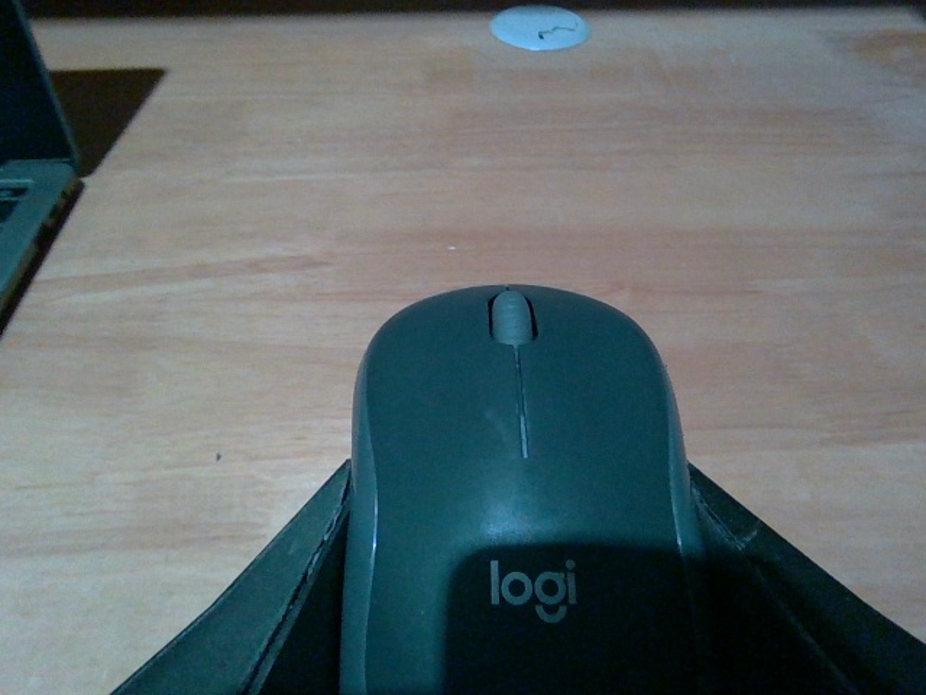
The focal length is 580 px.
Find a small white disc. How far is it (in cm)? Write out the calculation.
Position in the image: (538, 25)
Edges: (491, 28), (589, 28)
Size in pixels = 589 - 491 = 98 px
True size: about 6.6 cm
Depth = focal length * true size / size in pixels = 580 * 6.6 / 98 = 39.1 cm
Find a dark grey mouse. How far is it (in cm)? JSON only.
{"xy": [520, 494], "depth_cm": 7.7}
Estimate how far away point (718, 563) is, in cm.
7.9
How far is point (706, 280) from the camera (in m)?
0.232
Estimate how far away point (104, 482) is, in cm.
17.1
